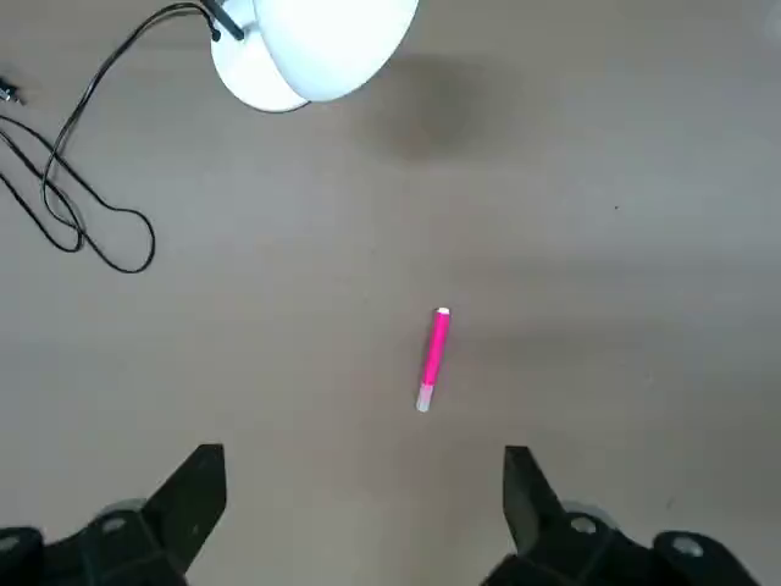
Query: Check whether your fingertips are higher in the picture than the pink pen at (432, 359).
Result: no
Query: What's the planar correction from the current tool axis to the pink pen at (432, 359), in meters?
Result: right: 0.050, down: 0.076
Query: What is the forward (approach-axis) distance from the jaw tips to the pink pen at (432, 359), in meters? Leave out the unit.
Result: 0.419
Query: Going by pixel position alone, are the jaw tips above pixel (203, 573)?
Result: yes
